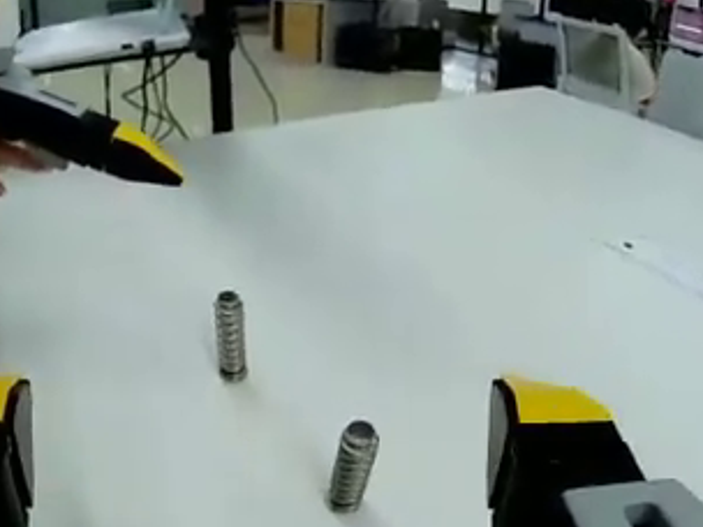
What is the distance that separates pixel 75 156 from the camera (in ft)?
0.795

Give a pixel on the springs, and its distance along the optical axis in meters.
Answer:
(230, 333), 0.266 meters

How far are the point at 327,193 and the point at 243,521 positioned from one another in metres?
0.372

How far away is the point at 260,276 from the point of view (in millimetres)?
376

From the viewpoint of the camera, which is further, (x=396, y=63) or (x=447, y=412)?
(x=396, y=63)

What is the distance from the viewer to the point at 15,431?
10.6cm

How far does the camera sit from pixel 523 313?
14.01 inches

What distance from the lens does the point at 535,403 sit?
0.144 m

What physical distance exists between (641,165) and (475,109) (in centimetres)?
34.2

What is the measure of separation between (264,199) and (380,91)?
3.943 metres

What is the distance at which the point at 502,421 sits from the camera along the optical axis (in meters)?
0.143

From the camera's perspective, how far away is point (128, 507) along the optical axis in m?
0.195

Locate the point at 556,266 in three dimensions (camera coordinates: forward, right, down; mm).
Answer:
(414, 184, 9)

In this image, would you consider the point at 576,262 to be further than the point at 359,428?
Yes

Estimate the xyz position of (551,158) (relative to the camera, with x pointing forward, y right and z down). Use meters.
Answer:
(0.663, 0.297, -0.138)

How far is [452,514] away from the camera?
0.212 m

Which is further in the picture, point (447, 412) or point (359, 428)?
point (447, 412)

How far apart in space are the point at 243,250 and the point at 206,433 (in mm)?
196
